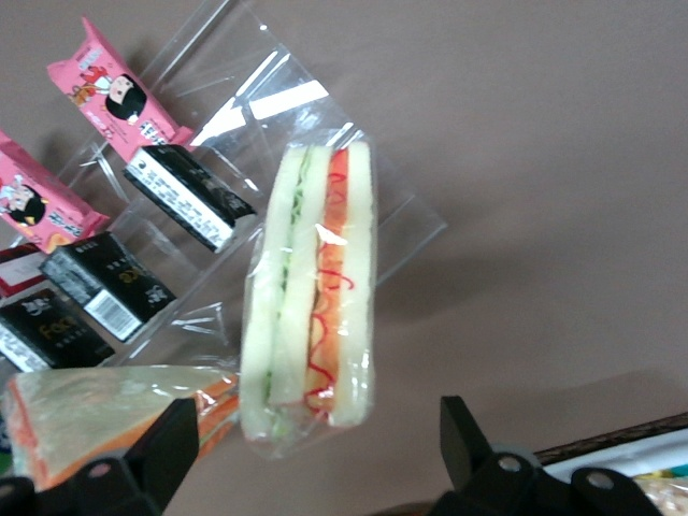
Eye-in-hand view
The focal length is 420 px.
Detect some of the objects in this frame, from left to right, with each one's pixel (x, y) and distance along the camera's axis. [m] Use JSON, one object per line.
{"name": "pink snack packet", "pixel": [33, 201], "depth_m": 0.335}
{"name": "black small box", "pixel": [39, 331], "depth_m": 0.290}
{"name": "wrapped white bread sandwich", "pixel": [58, 421], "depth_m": 0.213}
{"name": "pink snack packet", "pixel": [97, 79], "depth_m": 0.310}
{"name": "black small box", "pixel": [99, 273], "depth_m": 0.269}
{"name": "black small box", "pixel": [171, 177], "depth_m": 0.248}
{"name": "clear plastic tray", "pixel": [223, 75], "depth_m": 0.366}
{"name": "wrapped white bread sandwich", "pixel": [306, 361], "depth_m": 0.164}

